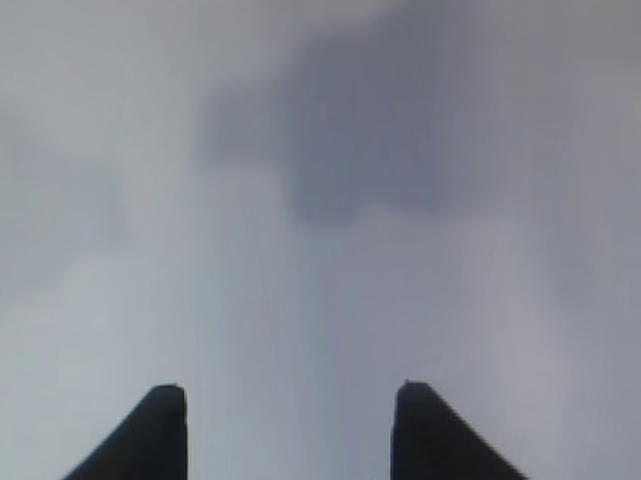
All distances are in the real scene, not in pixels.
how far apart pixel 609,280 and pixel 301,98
Just about 5.2 inches.
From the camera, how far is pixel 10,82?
Close to 8.6 inches.
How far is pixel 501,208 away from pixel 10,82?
I'd say 6.9 inches.
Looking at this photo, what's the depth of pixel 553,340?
Maybe 10.2 inches.
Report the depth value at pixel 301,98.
Looks like 9.3 inches.
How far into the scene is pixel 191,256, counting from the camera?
Estimated at 9.2 inches.
